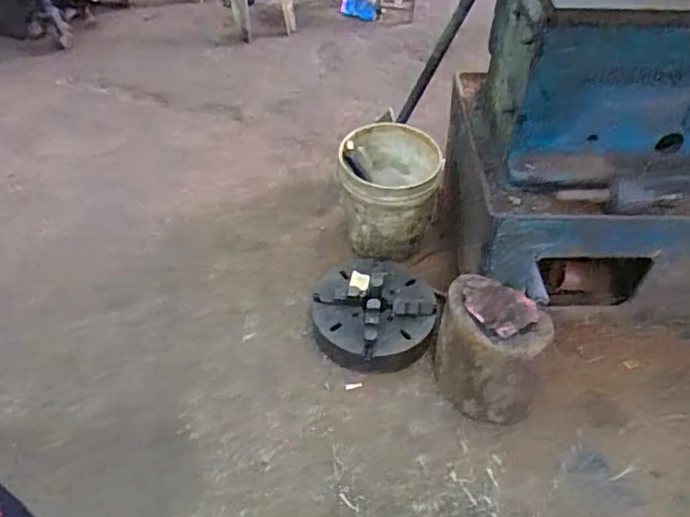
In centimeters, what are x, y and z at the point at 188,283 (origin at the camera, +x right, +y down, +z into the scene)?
(-44.9, 7.9, 170.9)

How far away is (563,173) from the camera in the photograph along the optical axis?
137.1 cm

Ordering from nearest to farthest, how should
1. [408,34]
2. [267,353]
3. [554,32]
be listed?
[554,32]
[267,353]
[408,34]

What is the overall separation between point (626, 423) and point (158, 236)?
1.44m

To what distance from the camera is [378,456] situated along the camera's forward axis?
1336 mm

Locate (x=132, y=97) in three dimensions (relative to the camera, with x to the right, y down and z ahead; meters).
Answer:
(-0.787, -0.588, 2.288)

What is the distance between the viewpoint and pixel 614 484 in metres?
1.29

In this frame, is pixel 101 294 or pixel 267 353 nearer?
pixel 267 353

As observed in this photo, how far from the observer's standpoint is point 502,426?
1.37 m

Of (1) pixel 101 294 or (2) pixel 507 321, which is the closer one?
(2) pixel 507 321

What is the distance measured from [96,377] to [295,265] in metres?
0.61

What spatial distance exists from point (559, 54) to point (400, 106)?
0.92m

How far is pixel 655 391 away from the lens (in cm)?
148.0

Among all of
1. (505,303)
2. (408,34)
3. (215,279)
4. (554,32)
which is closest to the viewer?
(554,32)

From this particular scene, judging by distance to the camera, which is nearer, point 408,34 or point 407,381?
point 407,381

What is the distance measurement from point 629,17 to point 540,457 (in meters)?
0.96

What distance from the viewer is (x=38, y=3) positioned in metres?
2.41

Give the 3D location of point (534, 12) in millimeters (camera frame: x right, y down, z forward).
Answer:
(396, -508, 1249)

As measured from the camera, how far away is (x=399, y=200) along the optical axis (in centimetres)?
159.0

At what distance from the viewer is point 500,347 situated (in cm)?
129.9

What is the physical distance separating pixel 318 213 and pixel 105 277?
0.67 meters

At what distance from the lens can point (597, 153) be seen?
4.682ft

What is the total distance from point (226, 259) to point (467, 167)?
2.432 ft
